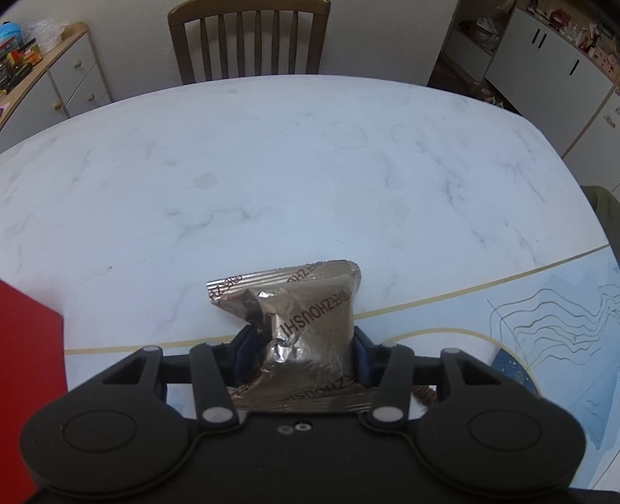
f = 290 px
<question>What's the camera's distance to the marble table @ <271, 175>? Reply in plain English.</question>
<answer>It's about 0.234 m away.</answer>
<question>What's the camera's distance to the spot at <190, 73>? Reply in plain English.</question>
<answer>It's about 0.685 m away.</answer>
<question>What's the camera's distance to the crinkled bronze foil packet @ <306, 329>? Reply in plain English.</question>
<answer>It's about 0.132 m away.</answer>
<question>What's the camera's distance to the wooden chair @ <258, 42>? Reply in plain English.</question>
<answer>It's about 0.679 m away.</answer>
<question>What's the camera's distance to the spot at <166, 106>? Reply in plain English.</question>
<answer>It's about 0.269 m away.</answer>
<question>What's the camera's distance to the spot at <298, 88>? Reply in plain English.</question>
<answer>It's about 0.295 m away.</answer>
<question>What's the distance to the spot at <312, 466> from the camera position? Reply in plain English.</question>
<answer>About 0.046 m from the camera.</answer>
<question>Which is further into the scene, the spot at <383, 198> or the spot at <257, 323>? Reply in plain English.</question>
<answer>It would be the spot at <383, 198>.</answer>
